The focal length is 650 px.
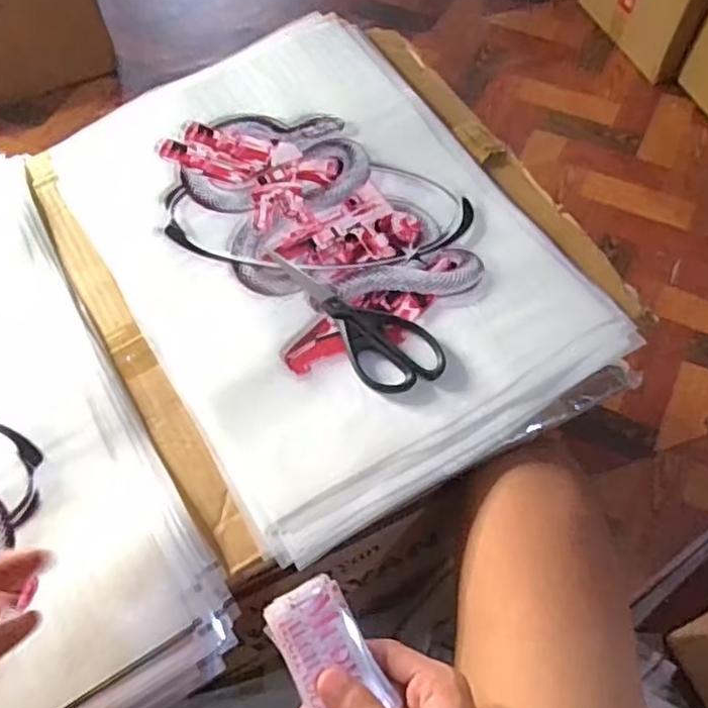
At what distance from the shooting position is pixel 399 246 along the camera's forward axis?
0.589 m

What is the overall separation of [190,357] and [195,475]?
104mm

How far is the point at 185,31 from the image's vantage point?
5.189 ft

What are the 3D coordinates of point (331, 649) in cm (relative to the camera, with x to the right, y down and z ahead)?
(-1.4, 18.5, 40.4)

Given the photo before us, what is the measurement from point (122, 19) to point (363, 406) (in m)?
1.534

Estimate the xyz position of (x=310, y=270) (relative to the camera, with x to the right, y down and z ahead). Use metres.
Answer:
(-0.039, -0.076, 0.583)

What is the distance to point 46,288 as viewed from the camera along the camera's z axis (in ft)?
1.945

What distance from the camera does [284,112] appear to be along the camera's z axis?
664 millimetres

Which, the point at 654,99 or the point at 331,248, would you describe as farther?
the point at 654,99

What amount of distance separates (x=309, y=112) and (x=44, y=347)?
1.132 ft

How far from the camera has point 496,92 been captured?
4.842 ft

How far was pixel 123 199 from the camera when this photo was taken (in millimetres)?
621

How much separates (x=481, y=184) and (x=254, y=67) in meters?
0.280

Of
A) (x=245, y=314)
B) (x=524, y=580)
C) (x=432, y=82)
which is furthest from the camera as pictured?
(x=432, y=82)

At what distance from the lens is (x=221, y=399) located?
20.83 inches

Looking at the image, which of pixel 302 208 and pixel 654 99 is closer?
pixel 302 208

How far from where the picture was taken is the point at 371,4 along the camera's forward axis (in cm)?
149.9

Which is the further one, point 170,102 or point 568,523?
point 170,102

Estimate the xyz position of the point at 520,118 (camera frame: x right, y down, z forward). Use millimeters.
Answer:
(367, -518, 1423)

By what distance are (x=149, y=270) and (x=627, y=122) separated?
116.4cm

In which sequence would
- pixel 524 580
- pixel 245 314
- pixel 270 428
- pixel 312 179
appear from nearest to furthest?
pixel 524 580, pixel 270 428, pixel 245 314, pixel 312 179

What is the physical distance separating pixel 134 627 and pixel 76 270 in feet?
1.069

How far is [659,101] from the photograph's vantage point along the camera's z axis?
1.400m
